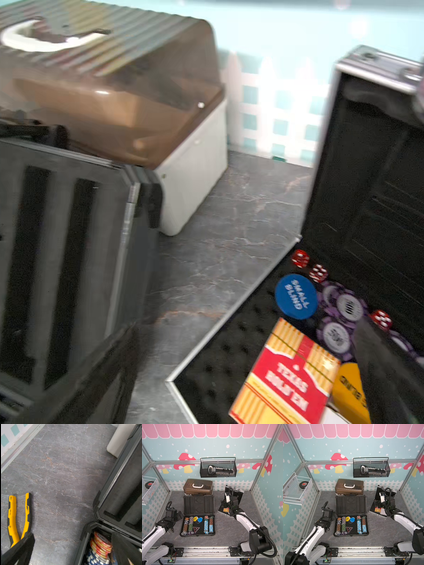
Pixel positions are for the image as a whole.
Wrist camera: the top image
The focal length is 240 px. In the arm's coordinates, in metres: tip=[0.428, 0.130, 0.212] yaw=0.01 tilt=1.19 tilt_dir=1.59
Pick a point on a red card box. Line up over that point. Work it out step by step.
Red card box: at (285, 378)
Spot straight below the gripper: (249, 392)
Gap right in the picture ≈ 0.034 m
Gap up in the picture ≈ 0.011 m
Picture right, in the arm's axes = (cos(yaw), sin(yaw)) = (cos(0.01), sin(0.01)) = (1.000, 0.010)
Picture up, in the arm's axes = (-sin(yaw), cos(yaw)) = (-0.010, 1.000)
Move = gap right * picture right + gap up * picture up = 0.034 * (1.000, 0.010) + 0.011 * (-0.010, 1.000) = (0.034, 0.011) m
Goal = tip + move = (0.428, 0.130) + (0.034, 0.011) = (0.462, 0.141) m
Length of the move = sqrt(0.034^2 + 0.011^2) = 0.036 m
Already lined up (within 0.02 m)? 0.036 >= 0.02, so no
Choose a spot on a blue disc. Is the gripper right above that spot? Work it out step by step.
Blue disc: at (296, 297)
Spot straight below the gripper: (249, 392)
Gap right in the picture ≈ 0.056 m
Gap up in the picture ≈ 0.087 m
Picture right, in the arm's axes = (cos(yaw), sin(yaw)) = (cos(0.01), sin(0.01)) = (1.000, 0.010)
Picture up, in the arm's axes = (-sin(yaw), cos(yaw)) = (-0.010, 1.000)
Move = gap right * picture right + gap up * picture up = 0.056 * (1.000, 0.010) + 0.087 * (-0.010, 1.000) = (0.055, 0.088) m
Goal = tip + move = (0.428, 0.130) + (0.055, 0.088) = (0.483, 0.218) m
Length of the move = sqrt(0.055^2 + 0.088^2) = 0.104 m
Lined up (within 0.02 m)? 0.104 >= 0.02, so no
